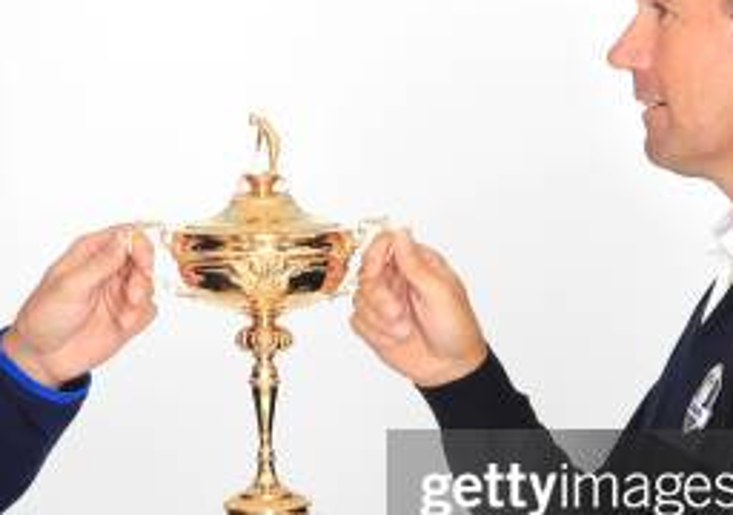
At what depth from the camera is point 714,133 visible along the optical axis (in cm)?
311

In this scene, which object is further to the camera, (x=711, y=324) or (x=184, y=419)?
(x=184, y=419)

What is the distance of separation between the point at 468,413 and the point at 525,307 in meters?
1.55

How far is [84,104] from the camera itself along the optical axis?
16.3 feet

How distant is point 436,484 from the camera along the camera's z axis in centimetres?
393

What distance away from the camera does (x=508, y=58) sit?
4.95 metres

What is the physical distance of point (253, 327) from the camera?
330 cm

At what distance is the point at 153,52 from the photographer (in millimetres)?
4982

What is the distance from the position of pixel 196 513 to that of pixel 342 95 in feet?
3.00

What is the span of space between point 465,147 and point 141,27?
70 cm

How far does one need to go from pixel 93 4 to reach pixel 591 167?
1050mm

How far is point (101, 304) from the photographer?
3.38m

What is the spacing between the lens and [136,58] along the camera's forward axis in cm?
498

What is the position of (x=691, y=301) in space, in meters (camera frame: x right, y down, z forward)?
(0.65, 0.09, 5.03)

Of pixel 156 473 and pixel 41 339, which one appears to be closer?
pixel 41 339

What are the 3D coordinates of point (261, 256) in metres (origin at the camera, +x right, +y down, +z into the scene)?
(-0.14, 0.00, 3.20)

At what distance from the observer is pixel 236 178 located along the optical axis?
16.4ft

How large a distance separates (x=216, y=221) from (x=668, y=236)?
6.17 ft

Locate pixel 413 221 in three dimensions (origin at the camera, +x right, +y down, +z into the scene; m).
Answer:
(0.09, -0.07, 4.98)

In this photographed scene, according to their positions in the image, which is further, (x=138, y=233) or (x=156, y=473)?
(x=156, y=473)

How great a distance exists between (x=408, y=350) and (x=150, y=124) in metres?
1.62
